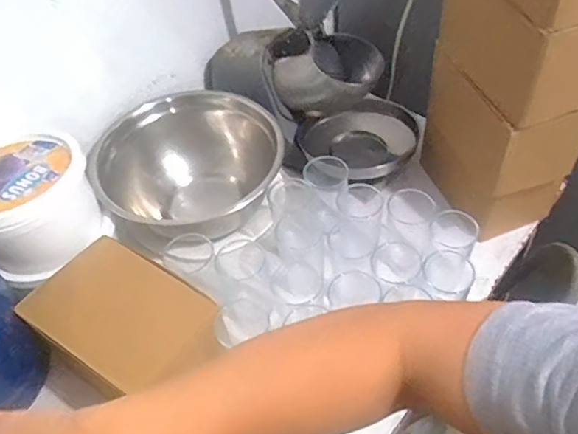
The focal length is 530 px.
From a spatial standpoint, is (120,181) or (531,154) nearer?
(531,154)

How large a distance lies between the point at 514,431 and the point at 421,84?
1.011m

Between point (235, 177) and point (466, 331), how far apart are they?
2.180 feet

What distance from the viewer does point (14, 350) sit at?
25.50 inches

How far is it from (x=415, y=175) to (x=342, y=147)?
0.144m

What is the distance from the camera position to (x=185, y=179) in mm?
911

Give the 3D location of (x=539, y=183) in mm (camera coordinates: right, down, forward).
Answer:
(396, -54, 804)

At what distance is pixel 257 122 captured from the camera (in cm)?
87.1

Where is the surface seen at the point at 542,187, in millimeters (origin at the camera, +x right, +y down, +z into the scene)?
(410, -47, 819)

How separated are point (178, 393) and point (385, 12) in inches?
38.67

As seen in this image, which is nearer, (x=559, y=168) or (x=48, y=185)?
(x=48, y=185)

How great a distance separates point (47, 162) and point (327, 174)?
400mm

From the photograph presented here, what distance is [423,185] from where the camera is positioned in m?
0.966

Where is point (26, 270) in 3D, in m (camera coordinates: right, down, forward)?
(-0.337, 0.070, 0.726)

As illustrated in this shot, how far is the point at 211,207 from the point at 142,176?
0.441ft

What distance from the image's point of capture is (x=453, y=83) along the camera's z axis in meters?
0.735

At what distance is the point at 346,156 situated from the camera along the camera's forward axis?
3.159 ft

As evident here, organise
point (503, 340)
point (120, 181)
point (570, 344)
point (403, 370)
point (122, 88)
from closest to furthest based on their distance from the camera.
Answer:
1. point (570, 344)
2. point (503, 340)
3. point (403, 370)
4. point (120, 181)
5. point (122, 88)

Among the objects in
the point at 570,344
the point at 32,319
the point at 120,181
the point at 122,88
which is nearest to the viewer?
the point at 570,344

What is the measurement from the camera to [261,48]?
885 mm

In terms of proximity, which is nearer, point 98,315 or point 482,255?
point 98,315

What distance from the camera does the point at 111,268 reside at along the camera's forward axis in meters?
0.662

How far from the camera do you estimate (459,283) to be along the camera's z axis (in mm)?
689
